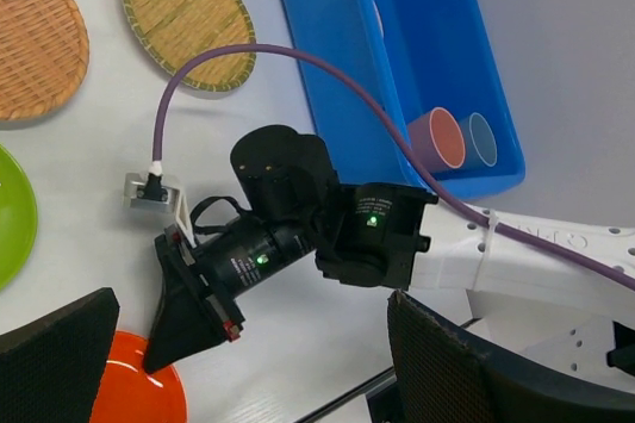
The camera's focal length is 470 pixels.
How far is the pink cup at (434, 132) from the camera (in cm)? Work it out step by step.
Physical span: about 8.0 cm
Opposite edges: (428, 112), (446, 170)
Span in the image = sqrt((446 - 428)^2 + (170 - 112)^2) = 61 px
Depth = focal length * physical span / span in the image = 470 * 8.0 / 61 = 61.6 cm
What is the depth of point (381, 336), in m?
0.664
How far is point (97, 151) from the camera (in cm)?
43.8
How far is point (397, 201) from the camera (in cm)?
37.1
